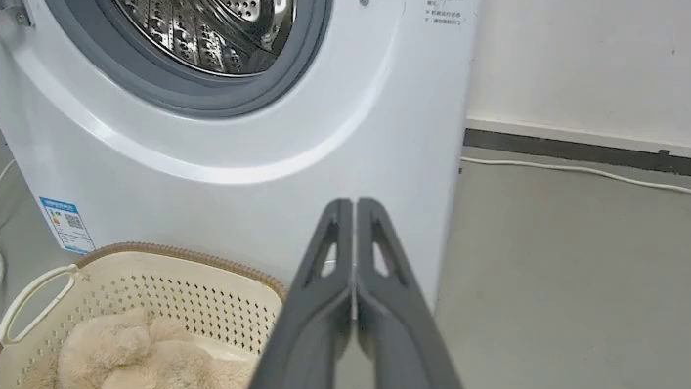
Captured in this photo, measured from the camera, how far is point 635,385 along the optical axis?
0.62 metres

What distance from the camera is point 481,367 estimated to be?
2.125 feet

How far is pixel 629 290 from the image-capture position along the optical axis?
74.1 centimetres

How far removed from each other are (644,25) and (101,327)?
3.138 feet

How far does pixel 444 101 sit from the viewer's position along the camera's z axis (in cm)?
43.2

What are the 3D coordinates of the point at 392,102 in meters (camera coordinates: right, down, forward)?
(0.044, -0.087, 0.448)

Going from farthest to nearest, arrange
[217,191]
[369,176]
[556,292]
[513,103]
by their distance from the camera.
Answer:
[513,103] > [556,292] > [217,191] > [369,176]

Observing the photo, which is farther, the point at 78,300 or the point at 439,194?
the point at 78,300

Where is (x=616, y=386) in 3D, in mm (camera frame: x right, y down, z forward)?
(350, 248, 619)

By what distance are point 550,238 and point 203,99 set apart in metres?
0.62

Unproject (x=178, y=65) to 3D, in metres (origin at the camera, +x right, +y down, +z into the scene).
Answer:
(-0.211, -0.163, 0.603)

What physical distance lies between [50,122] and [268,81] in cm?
31.7

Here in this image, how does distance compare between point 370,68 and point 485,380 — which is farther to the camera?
point 485,380

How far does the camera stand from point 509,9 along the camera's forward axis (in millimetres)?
868

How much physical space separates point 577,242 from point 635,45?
1.212 ft

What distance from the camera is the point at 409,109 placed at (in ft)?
1.47

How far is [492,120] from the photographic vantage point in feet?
3.31

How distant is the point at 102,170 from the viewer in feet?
2.06

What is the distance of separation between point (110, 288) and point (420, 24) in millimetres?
510

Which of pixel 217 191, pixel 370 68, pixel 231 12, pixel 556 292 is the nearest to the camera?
pixel 370 68

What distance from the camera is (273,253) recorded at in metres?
0.63

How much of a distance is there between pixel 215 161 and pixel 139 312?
240 mm

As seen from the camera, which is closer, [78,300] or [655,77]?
[78,300]
